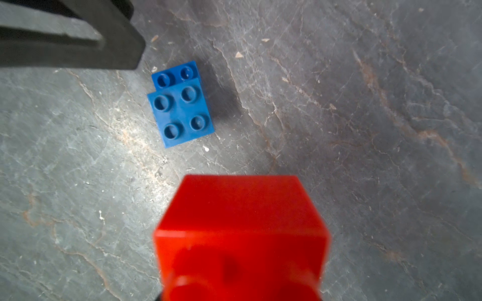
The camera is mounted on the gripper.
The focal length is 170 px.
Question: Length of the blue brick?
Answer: 4.6cm

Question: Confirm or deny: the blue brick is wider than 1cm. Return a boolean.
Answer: true

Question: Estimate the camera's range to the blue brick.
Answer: 10.4cm

